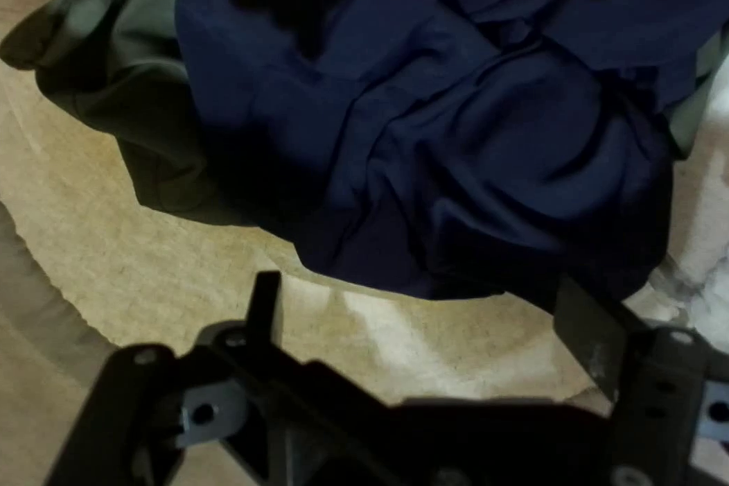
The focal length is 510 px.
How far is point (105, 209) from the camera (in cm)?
29.9
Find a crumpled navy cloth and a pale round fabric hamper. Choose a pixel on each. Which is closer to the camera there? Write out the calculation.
Crumpled navy cloth: pixel (504, 147), depth ≈ 25.1 cm
Pale round fabric hamper: pixel (143, 279), depth ≈ 29.3 cm
Comparison: 25.1 < 29.3
Closer to the camera: crumpled navy cloth
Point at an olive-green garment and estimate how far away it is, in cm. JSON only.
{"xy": [151, 127], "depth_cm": 26.0}
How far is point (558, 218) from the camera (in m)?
0.260
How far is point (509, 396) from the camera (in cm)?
29.3
